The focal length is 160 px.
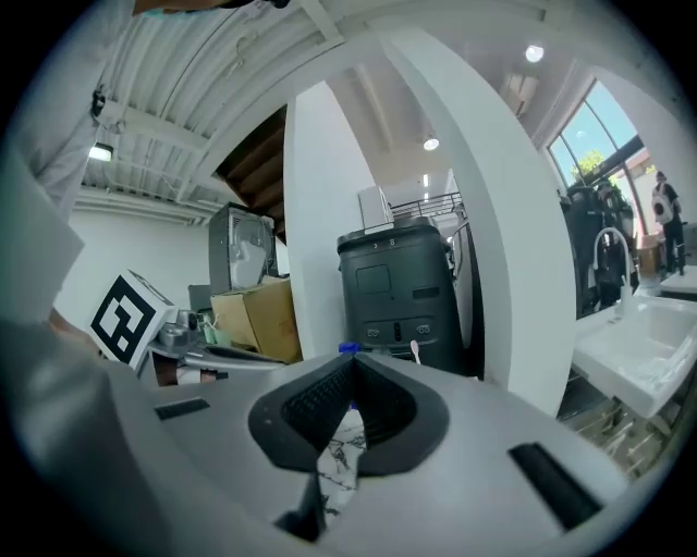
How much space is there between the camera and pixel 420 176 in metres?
5.086

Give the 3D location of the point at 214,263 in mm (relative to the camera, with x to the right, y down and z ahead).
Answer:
(-1419, -114, 1384)

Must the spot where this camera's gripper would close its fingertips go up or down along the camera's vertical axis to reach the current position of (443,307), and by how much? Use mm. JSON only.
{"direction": "down", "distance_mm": 88}

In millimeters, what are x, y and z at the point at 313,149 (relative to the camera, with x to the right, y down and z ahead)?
(-310, -972, 1074)

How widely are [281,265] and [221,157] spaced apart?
1803 mm

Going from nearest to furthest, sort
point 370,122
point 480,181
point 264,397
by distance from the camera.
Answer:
point 264,397
point 480,181
point 370,122

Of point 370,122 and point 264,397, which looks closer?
point 264,397

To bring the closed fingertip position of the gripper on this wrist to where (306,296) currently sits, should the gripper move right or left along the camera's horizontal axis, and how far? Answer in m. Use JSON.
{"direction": "left", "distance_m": 0.231}

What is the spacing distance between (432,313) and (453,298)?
0.130 m

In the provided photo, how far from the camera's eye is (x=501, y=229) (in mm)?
301

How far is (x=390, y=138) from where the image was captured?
384.0cm

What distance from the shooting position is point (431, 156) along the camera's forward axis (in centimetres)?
437.0

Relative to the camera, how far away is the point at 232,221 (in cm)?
130.6

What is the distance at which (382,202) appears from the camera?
182.2 cm

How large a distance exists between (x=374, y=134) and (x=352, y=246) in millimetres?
4710

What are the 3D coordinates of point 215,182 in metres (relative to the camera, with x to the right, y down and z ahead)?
(-1.830, -1.232, 1.626)

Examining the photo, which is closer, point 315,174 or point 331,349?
point 331,349

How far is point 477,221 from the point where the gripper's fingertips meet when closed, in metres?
0.566

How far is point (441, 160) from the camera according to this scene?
14.594 ft

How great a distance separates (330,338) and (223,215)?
1520 mm

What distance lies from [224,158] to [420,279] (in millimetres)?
2284

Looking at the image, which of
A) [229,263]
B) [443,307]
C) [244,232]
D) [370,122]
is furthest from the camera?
[370,122]

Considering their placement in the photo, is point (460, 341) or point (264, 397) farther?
point (460, 341)

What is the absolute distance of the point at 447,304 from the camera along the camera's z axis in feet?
2.160

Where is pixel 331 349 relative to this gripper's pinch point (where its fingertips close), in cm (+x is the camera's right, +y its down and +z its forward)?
(-12.2, 39.6, 82.3)

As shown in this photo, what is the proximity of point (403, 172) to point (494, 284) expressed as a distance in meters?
5.956

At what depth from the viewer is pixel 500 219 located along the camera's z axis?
0.300m
